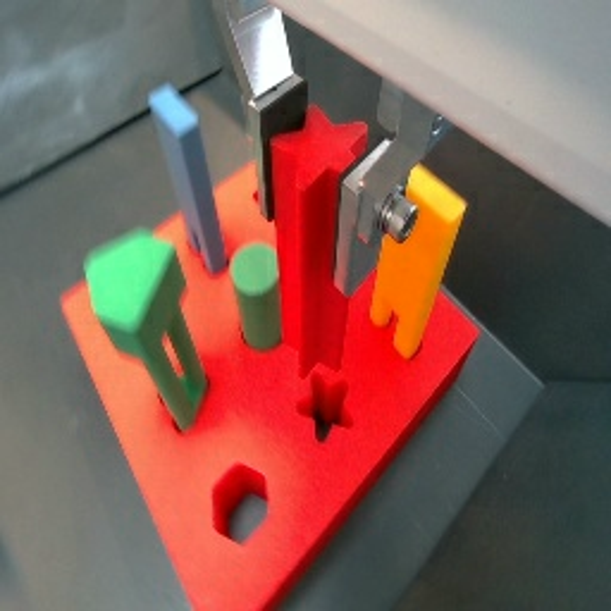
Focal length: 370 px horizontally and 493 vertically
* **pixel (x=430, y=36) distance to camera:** 6.9 cm
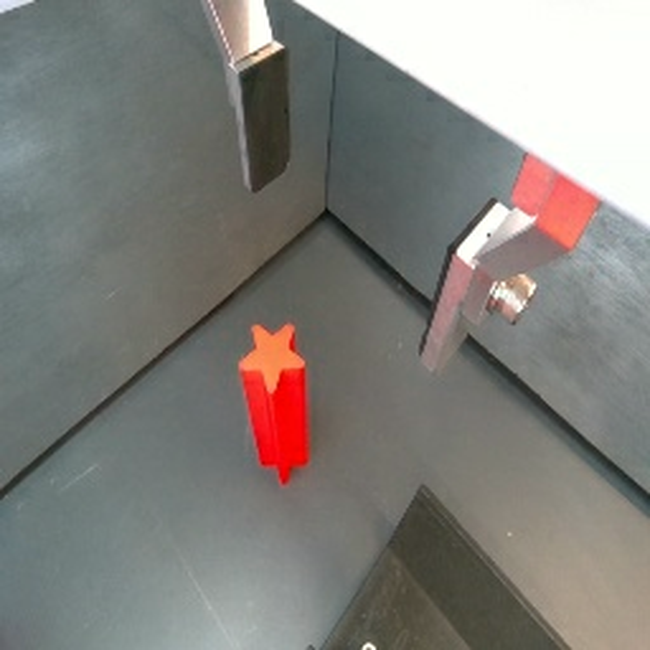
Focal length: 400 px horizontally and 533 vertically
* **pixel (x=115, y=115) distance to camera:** 30.4 cm
